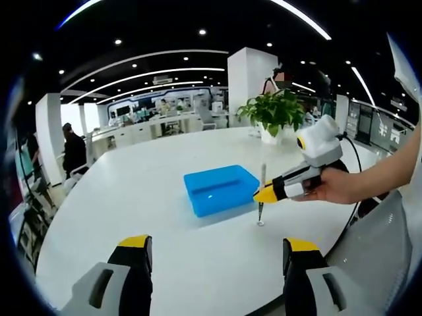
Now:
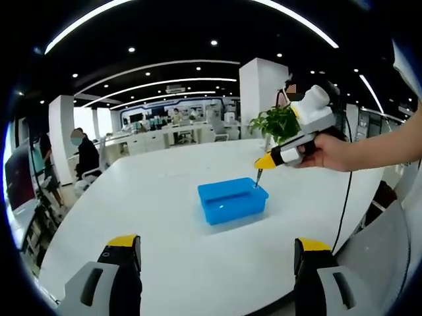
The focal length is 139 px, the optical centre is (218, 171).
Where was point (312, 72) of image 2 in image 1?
[303, 62]
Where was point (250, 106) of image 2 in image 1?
[238, 95]
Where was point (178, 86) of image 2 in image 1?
[165, 77]
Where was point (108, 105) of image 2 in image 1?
[95, 100]
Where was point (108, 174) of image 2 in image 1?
[96, 170]
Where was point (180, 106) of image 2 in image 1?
[167, 97]
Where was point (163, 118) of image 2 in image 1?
[150, 109]
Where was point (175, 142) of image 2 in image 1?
[163, 133]
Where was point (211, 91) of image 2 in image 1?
[199, 81]
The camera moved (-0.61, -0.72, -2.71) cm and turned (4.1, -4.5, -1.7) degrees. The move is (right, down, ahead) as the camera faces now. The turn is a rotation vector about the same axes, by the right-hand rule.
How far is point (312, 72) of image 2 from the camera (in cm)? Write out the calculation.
In image 1: (303, 62)
Lens distortion: too large to triangulate
Depth by eye ≈ 254.4 cm
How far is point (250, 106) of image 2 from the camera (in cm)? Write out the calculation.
In image 1: (238, 95)
Lens distortion: too large to triangulate
Depth by eye ≈ 327.5 cm
